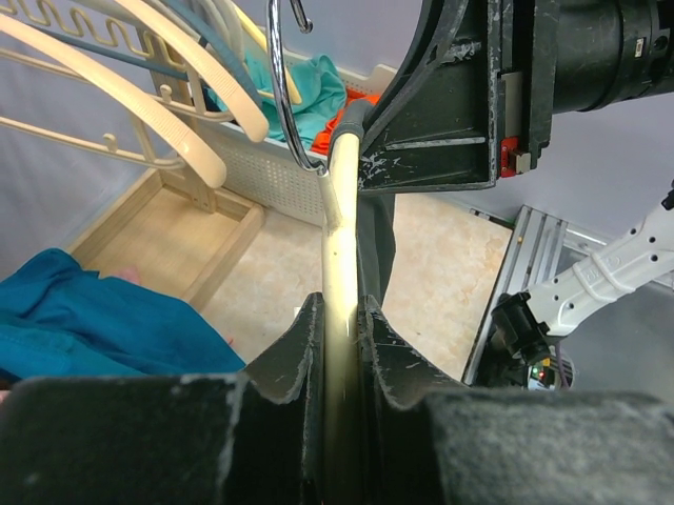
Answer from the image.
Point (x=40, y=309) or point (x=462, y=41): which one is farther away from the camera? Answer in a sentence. Seen from the camera, of point (x=40, y=309) and point (x=462, y=41) the further one is point (x=40, y=309).
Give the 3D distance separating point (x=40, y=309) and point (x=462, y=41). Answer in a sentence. Taking depth into account, point (x=40, y=309) and point (x=462, y=41) are 65.6 centimetres apart.
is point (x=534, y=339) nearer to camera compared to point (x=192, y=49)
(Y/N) N
